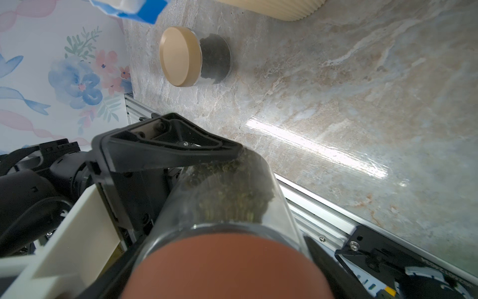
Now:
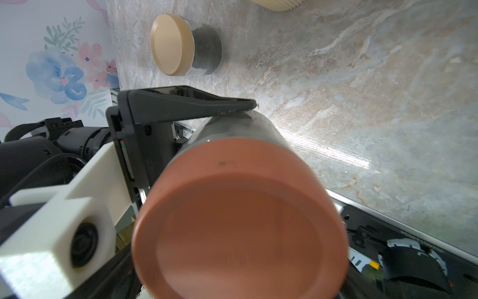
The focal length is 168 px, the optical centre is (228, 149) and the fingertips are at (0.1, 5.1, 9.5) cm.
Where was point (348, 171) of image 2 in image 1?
[362, 189]
